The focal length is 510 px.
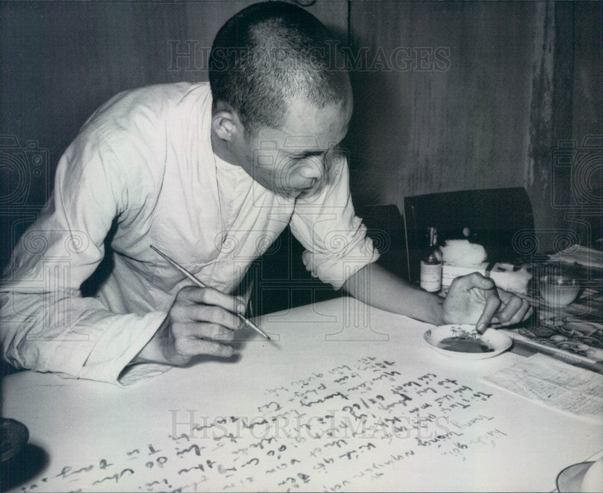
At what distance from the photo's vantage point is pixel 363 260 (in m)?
1.47

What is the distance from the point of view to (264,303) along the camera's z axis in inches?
87.0

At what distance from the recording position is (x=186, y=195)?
1.30 m

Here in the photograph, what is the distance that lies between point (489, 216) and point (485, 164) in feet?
3.29

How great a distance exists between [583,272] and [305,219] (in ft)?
2.84

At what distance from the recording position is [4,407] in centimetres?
89

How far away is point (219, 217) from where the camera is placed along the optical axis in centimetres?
135

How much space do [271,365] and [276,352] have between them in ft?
0.20

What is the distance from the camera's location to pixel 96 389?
3.10ft

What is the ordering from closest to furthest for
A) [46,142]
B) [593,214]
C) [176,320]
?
1. [176,320]
2. [46,142]
3. [593,214]

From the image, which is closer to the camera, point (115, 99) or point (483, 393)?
point (483, 393)

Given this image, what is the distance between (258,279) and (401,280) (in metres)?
0.72

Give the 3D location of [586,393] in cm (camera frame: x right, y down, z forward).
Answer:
(51, 26, 90)

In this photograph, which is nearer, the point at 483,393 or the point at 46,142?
the point at 483,393

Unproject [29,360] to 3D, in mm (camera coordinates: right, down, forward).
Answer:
(-538, 225, 1000)

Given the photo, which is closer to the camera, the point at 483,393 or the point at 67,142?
the point at 483,393

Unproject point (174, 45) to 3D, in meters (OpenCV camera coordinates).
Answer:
(-0.50, -0.78, 1.98)

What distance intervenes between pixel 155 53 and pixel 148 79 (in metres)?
0.10

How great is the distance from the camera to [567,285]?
1322 mm

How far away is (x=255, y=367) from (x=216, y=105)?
0.62 meters

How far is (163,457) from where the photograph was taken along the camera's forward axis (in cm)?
75

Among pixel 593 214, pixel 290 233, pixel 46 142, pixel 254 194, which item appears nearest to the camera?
pixel 254 194

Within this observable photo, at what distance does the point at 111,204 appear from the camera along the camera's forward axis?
1.13m
